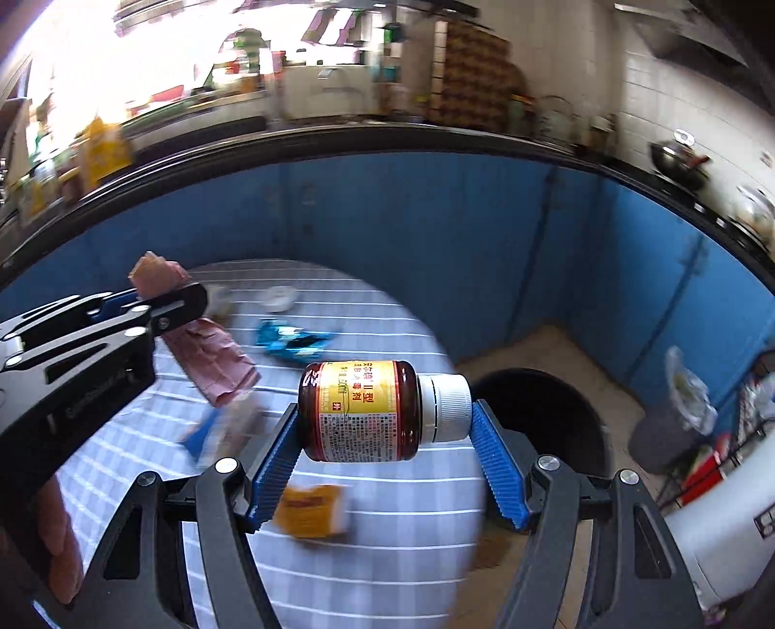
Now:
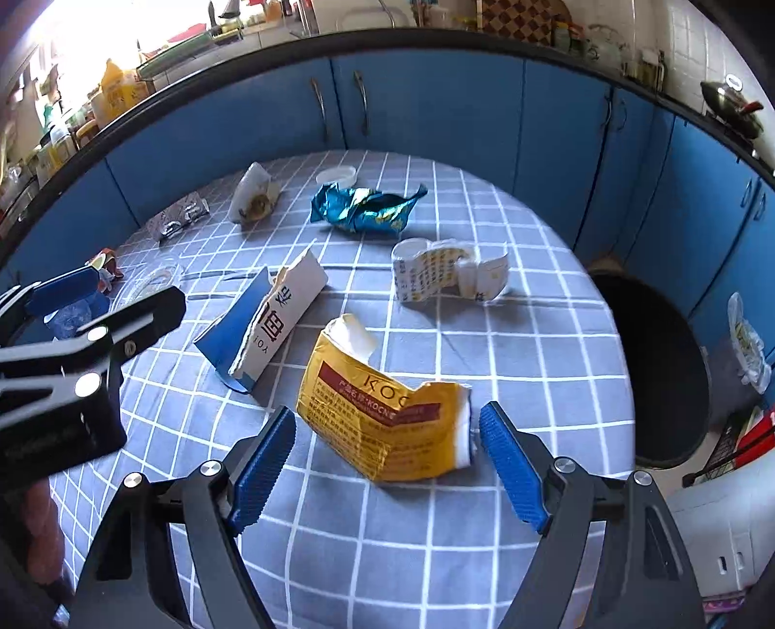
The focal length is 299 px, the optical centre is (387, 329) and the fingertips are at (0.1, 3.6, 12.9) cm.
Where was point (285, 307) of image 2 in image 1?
[235, 424]
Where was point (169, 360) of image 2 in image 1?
[153, 421]
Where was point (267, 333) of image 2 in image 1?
[222, 441]
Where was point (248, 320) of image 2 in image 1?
[208, 429]
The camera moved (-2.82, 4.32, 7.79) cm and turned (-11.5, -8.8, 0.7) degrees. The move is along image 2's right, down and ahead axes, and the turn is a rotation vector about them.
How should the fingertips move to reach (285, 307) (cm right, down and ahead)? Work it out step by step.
Same point in image 1: (235, 424)
Lens distortion: too large to triangulate
Depth ~ 15.1 cm
Right of the camera ~ -5.4 cm
Down from the camera ~ -1.2 cm
Offset = (right, down, depth) - fingertips = (-5.4, -1.2, 15.1) - (0.1, 3.6, 12.9) = (-5.5, -4.8, 2.2) cm
If I closed now, would that point be between the fingertips? no
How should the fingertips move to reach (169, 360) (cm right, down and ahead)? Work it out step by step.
Same point in image 1: (153, 421)
Lens distortion: too large to triangulate
Depth ~ 16.0 cm
Right of the camera ~ -14.6 cm
Down from the camera ~ 2.1 cm
Offset = (right, down, depth) - fingertips = (-14.6, 2.1, 16.0) - (0.1, 3.6, 12.9) = (-14.7, -1.5, 3.1) cm
If I closed now, would that point be between the fingertips? no
